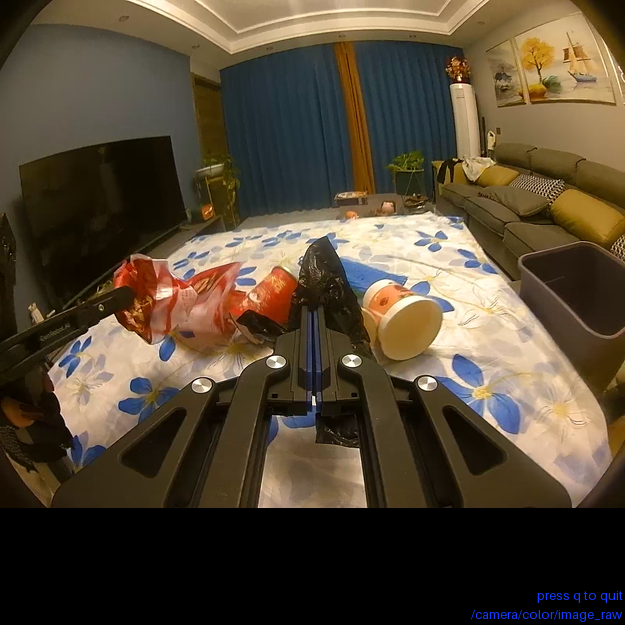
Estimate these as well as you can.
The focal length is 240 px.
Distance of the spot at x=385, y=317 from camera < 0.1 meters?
No.
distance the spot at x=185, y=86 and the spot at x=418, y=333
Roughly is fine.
3.1 meters.
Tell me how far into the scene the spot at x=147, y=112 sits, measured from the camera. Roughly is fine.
1.5 meters.
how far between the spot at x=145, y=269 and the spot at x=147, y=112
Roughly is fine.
2.3 meters.
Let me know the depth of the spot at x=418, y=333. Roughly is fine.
0.2 meters.
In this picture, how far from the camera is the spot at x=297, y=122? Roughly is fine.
3.0 meters.
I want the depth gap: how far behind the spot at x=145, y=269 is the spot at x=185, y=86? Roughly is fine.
1.8 meters.
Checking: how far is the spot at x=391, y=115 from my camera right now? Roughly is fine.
2.8 meters.
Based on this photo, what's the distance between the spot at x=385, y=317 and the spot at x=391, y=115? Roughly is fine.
3.4 meters.
